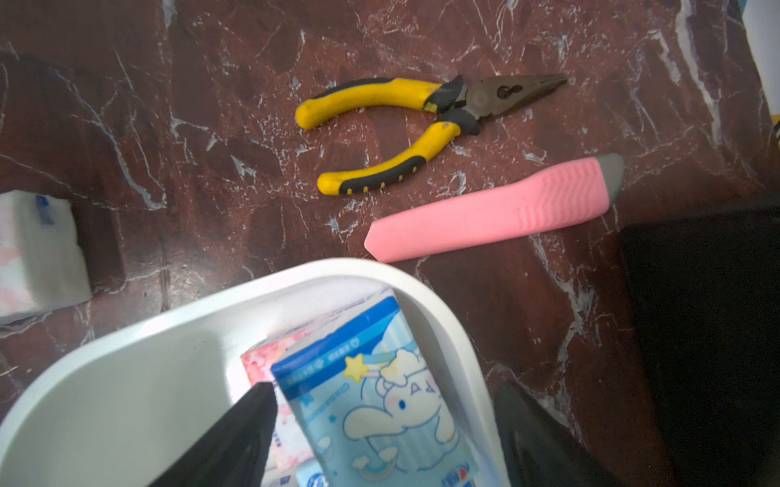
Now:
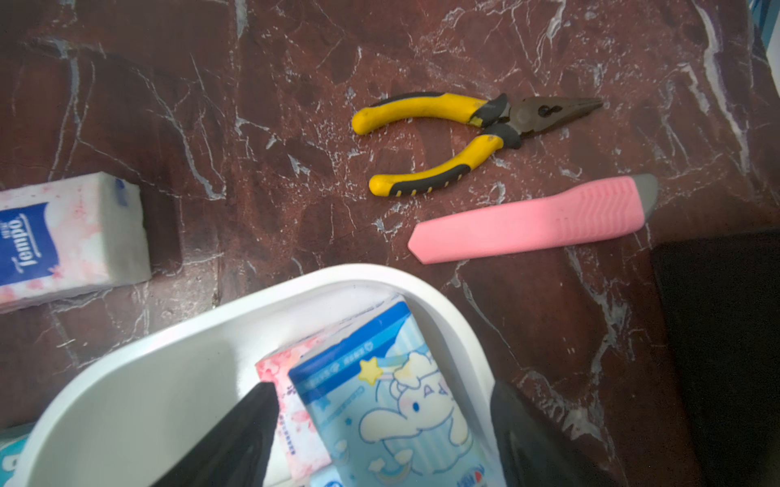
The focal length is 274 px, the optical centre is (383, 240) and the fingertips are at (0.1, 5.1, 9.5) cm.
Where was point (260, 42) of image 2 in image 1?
[191, 31]
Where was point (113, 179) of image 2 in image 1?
[32, 197]
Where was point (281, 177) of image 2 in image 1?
[225, 181]
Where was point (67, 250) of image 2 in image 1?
out of view
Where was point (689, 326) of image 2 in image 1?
[653, 310]
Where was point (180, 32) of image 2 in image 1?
[100, 24]
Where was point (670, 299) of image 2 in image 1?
[636, 283]
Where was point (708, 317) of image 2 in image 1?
[671, 301]
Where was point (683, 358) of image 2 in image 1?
[649, 341]
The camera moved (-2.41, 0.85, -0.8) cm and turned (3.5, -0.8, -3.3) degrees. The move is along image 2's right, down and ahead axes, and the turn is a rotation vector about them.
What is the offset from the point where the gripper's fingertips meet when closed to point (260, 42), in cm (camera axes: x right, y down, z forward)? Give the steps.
In image 1: (191, 31)
Lens distortion: small
Corrected for the turn = (191, 31) rotated by (-3.5, 0.8, 3.3) degrees = (216, 48)
Parallax in x = 216 − 260 = -44 px
Pixels from centre = 216 − 383 = -167 px
Depth = (focal length × move right − pixels from centre × move ahead) ÷ parallax = (274 × (-2.41) − (-167) × (-0.8)) ÷ (-44) = (-660.34 − 133.6) ÷ (-44) = -793.94 ÷ (-44) = 18.0 cm
Right of the camera ≈ -8.1 cm
Down from the camera ≈ -12.2 cm
Offset = (right, down, depth) − fingertips = (-8.1, -12.2, 18.0) − (0.1, 5.1, 9.5) = (-8.2, -17.3, 8.5) cm
Is that point where the fingertips would close? no
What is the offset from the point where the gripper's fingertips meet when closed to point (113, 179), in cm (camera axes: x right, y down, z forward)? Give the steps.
In image 1: (32, 197)
Lens distortion: small
Corrected for the turn = (32, 197) rotated by (-3.5, 0.8, 3.3) degrees = (48, 195)
Parallax in x = 48 − 113 = -65 px
Pixels from centre = 48 − 383 = -335 px
Depth = (focal length × move right − pixels from centre × move ahead) ÷ parallax = (274 × (-2.41) − (-335) × (-0.8)) ÷ (-65) = (-660.34 − 268) ÷ (-65) = -928.34 ÷ (-65) = 14.3 cm
Right of the camera ≈ -14.1 cm
Down from the camera ≈ -2.9 cm
Offset = (right, down, depth) − fingertips = (-14.1, -2.9, 14.3) − (0.1, 5.1, 9.5) = (-14.2, -8.0, 4.8) cm
Is that point where the fingertips would close? no
